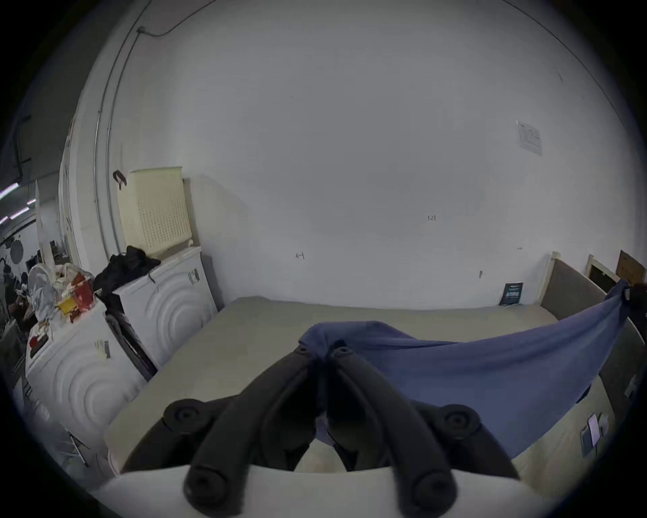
Measured from the camera, the spot at pixel (266, 154) is 0.81 m away.
The direct distance between the spot at pixel (208, 213) and the spot at pixel (283, 153) works out to 0.59 m.
Between the spot at pixel (208, 213) and the spot at pixel (283, 153), the nearer to the camera turns out to be the spot at pixel (283, 153).
Along the depth axis, the spot at pixel (201, 253) lies beyond the spot at pixel (432, 256) by 0.29 m.
The image puts the spot at pixel (325, 102) at a depth of 0.67 m.
As far as I can tell, the spot at pixel (337, 231) is 0.89 m from the camera.
